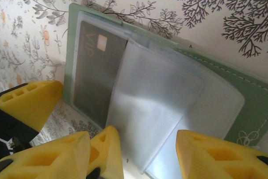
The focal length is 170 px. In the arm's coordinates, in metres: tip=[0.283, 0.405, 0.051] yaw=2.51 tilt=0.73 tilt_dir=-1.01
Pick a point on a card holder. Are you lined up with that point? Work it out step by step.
Card holder: at (254, 99)
Going straight down, the gripper lands at: (159, 120)
Gap right in the picture ≈ 0.049 m
Gap up in the picture ≈ 0.023 m
Picture right, in the arm's axes = (cos(yaw), sin(yaw)) = (cos(2.51), sin(2.51)) = (-0.807, 0.590)
Picture up, in the arm's axes = (-sin(yaw), cos(yaw)) = (-0.590, -0.807)
Move = gap right * picture right + gap up * picture up = 0.049 * (-0.807, 0.590) + 0.023 * (-0.590, -0.807) = (-0.053, 0.010) m
Target = tip + move = (0.283, 0.405) + (-0.053, 0.010) = (0.230, 0.415) m
Length of the move = sqrt((-0.053)^2 + 0.010^2) = 0.054 m
Lined up (within 0.02 m)? 0.054 >= 0.02, so no
